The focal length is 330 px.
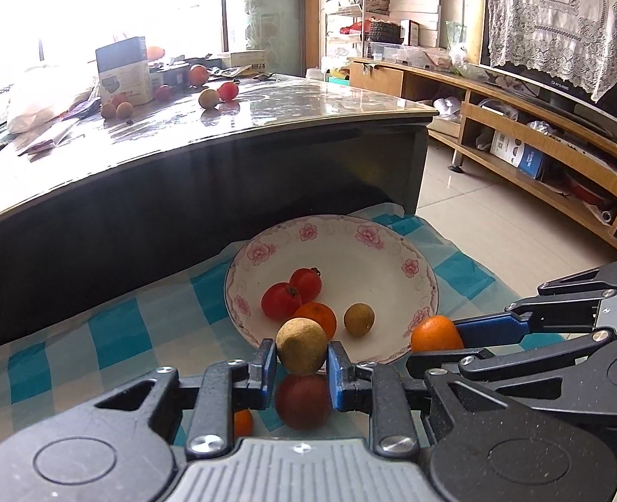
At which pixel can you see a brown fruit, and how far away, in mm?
[301,345], 140 mm

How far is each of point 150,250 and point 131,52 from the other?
39.2 cm

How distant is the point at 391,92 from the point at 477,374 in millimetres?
1639

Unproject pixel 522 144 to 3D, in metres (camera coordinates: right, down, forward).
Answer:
(0.796, -0.410, 0.969)

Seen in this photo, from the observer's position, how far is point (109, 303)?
0.893 ft

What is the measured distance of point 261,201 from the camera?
1.026ft

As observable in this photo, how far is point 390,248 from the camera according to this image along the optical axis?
0.316m

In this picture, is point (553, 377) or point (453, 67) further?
point (453, 67)

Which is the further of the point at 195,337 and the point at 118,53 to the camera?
the point at 118,53

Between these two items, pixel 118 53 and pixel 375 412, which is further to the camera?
pixel 118 53

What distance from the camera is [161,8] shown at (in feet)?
5.850

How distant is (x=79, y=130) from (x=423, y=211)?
929 mm

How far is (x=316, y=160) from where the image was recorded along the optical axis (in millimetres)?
317

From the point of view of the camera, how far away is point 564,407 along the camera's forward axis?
62 millimetres

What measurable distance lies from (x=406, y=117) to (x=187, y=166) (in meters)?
0.234

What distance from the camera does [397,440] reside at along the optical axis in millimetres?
59

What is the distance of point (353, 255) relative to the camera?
0.326 meters

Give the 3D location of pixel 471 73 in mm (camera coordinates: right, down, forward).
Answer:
(731, -807, 1163)
